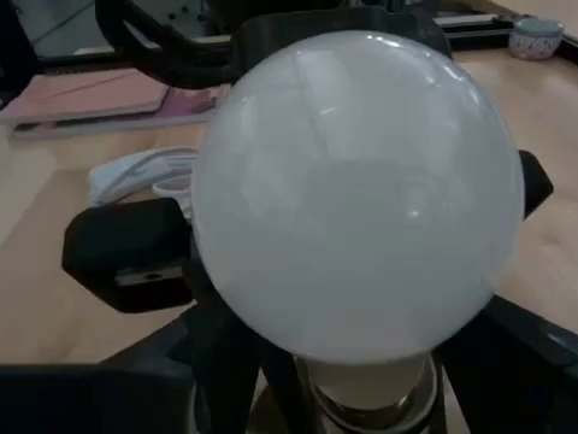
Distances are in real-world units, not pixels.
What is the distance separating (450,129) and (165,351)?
2.26 inches

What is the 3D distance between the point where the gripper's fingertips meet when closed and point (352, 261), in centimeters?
5.1

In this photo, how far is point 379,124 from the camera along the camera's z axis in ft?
0.198

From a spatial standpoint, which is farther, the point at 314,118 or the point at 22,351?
the point at 22,351

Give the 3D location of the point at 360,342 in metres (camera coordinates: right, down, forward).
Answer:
(0.011, 0.020, 0.062)

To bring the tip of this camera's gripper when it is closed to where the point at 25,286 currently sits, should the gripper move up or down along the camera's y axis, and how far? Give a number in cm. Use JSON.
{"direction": "down", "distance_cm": 2.5}

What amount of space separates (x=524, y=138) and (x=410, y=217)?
0.363 metres

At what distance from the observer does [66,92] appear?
46.2 cm

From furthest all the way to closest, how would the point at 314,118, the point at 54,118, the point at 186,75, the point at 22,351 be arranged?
the point at 54,118
the point at 22,351
the point at 186,75
the point at 314,118

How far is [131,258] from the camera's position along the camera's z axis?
137 mm

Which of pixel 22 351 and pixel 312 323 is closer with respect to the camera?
pixel 312 323

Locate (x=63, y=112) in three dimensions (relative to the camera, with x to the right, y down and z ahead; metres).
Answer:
(-0.236, -0.109, 0.422)

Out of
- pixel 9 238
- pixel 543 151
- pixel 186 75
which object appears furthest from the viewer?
pixel 543 151

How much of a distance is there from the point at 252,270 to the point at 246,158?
0.70 inches

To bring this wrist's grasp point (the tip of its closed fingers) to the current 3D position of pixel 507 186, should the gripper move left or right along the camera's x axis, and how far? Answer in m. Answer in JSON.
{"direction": "right", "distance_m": 0.019}

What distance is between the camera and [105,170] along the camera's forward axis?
29.7 centimetres

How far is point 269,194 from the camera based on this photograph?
61mm

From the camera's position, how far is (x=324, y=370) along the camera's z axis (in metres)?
0.095

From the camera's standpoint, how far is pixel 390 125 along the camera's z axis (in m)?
0.060

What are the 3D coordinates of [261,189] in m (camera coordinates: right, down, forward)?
(-0.004, -0.004, 0.062)

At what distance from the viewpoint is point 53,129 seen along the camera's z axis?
41.5cm

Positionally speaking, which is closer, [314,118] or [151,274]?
[314,118]

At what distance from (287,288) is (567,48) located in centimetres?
61.9

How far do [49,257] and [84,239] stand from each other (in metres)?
0.168

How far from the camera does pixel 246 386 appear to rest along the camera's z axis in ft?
0.284

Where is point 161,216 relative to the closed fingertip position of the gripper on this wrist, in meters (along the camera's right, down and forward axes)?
(-0.061, -0.019, 0.034)

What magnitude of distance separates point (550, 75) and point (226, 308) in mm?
538
